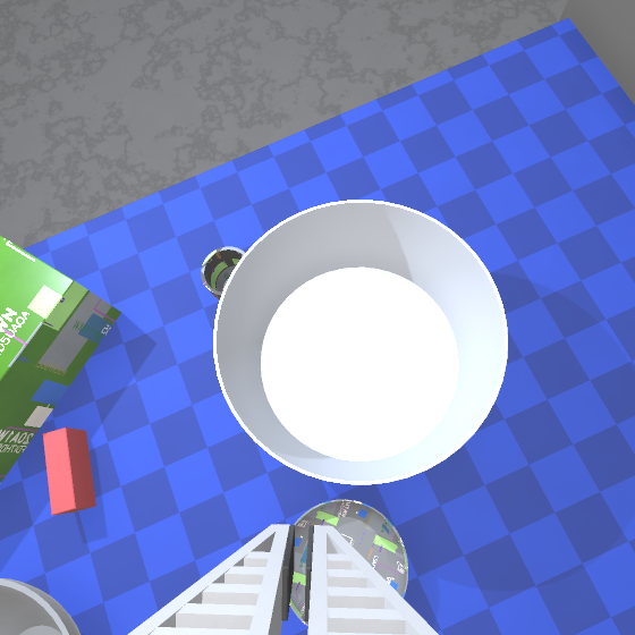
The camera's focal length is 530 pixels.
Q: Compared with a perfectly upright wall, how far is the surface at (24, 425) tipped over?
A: 0°
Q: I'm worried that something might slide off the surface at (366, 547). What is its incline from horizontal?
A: 0°
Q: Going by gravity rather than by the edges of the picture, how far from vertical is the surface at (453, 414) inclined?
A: 13°
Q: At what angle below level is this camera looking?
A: 73°
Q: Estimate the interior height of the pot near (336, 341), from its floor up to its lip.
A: 10.5 cm
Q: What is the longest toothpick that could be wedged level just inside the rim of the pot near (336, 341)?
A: 22.3 cm
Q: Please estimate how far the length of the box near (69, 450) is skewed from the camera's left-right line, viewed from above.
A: 75°
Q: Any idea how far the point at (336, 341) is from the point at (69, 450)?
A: 26.4 cm
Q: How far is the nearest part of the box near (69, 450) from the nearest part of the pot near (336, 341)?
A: 16.8 cm
